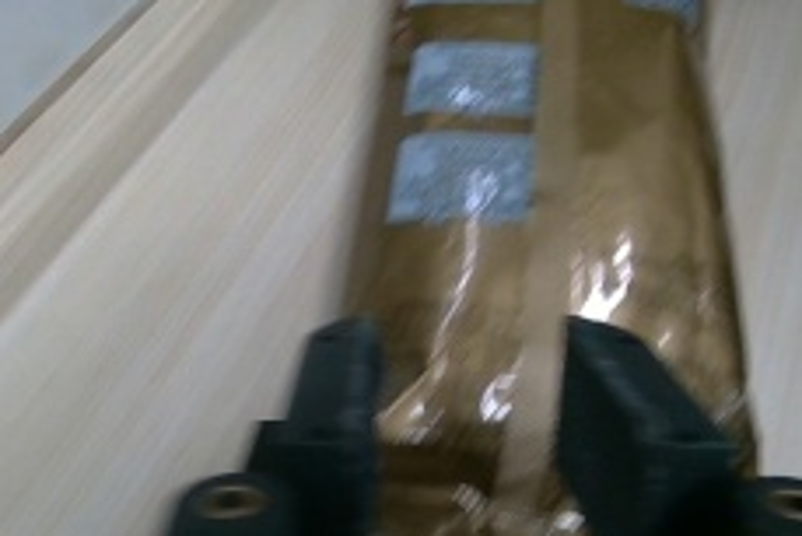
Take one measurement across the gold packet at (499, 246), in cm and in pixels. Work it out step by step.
Real span ≈ 8.1 cm
Edges: (354, 260), (724, 225)
Apparent span = sqrt((724 - 354)^2 + (260 - 225)^2) = 372 px
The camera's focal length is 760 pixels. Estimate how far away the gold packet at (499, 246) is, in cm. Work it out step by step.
Distance from the camera = focal length * real span / apparent span = 760 * 8.1 / 372 = 16.5 cm
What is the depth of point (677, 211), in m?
0.162
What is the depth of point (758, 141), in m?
0.216
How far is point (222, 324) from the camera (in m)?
0.173
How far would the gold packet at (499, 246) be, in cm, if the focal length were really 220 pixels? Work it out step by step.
Distance from the camera = focal length * real span / apparent span = 220 * 8.1 / 372 = 4.8 cm
